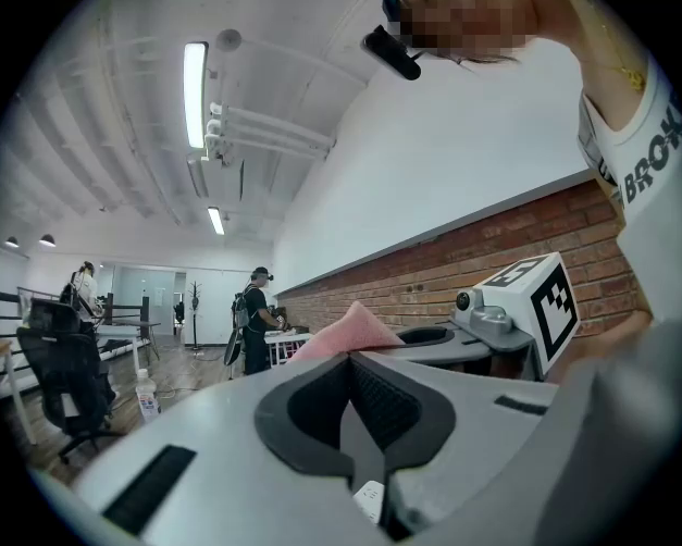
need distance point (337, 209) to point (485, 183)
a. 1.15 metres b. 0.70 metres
a
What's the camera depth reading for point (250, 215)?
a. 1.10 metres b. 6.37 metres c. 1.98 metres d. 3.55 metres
d
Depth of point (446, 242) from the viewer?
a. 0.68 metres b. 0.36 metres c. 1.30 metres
a
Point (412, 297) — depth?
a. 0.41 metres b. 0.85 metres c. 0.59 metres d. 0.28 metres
b
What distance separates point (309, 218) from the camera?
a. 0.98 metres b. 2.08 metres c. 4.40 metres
b
